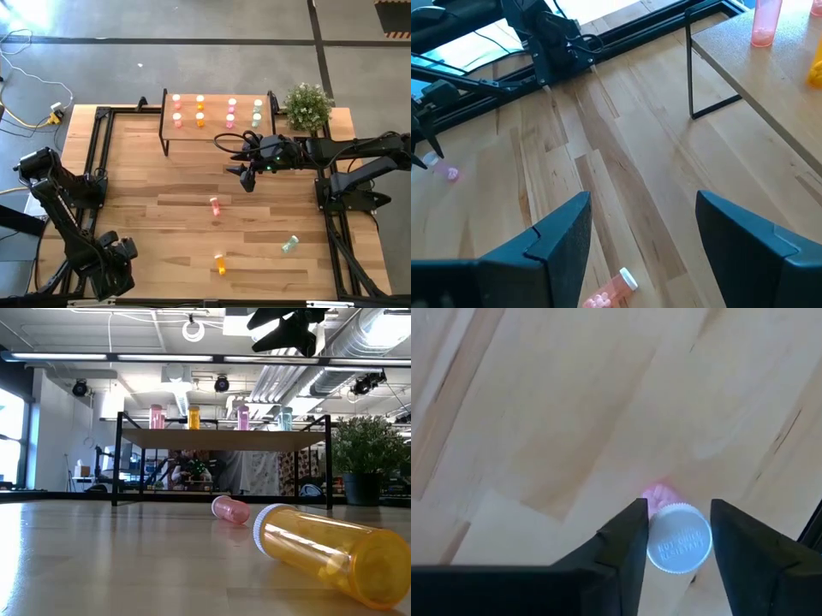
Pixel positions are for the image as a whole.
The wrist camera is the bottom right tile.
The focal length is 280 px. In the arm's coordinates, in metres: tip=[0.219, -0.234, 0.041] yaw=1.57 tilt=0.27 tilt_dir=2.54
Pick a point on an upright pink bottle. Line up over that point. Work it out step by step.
Upright pink bottle: at (678, 540)
Spot straight below the gripper: (684, 512)
Gap right in the image ≈ -0.003 m
Gap up in the image ≈ -0.009 m
Image right, in the arm's axes = (cos(yaw), sin(yaw)) = (cos(1.57), sin(1.57)) = (0.001, 1.000)
Image up, in the arm's axes = (-sin(yaw), cos(yaw)) = (-1.000, 0.001)
Move = gap right × image right + gap up × image up = -0.003 × (0.001, 1.000) + (-0.009) × (-1.000, 0.001) = (0.009, -0.003) m
Goal = tip + move = (0.219, -0.234) + (0.009, -0.003) = (0.228, -0.237) m
Distance to move = √(0.009² + (-0.003)²) = 0.009 m
Lined up before moving (within 0.02 m)? 0.009 < 0.02, so yes
